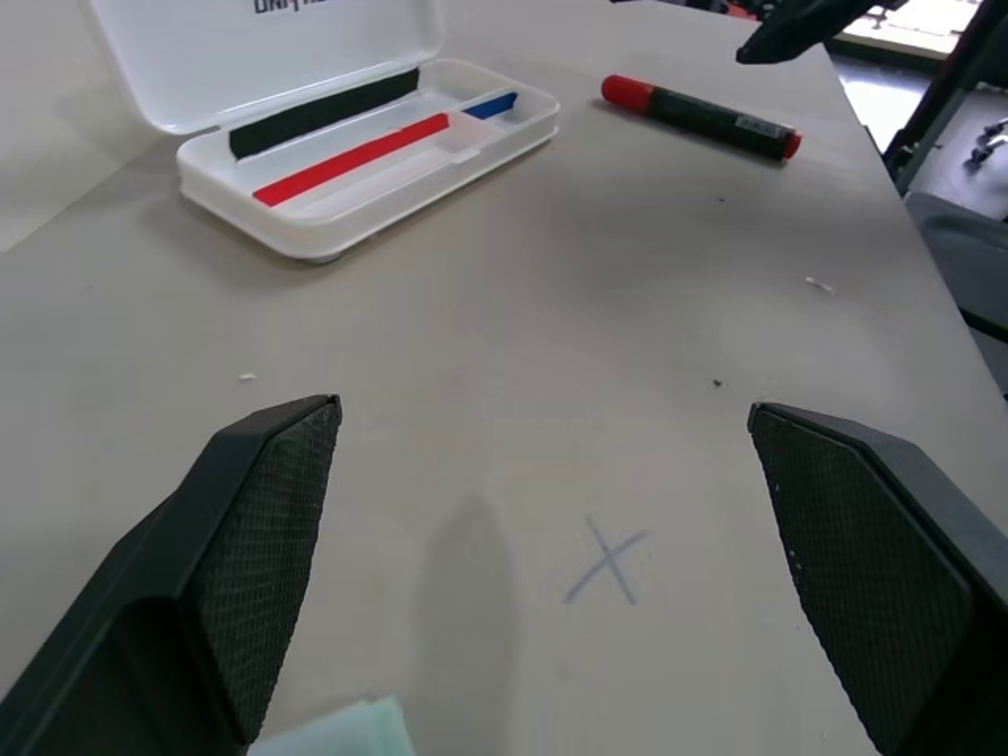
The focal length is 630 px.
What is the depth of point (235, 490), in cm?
6.6
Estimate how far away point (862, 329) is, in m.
0.287
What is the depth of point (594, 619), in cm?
17.0
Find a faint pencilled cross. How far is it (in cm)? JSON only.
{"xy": [608, 556], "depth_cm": 18.4}
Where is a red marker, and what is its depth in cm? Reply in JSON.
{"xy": [700, 114], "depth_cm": 40.3}
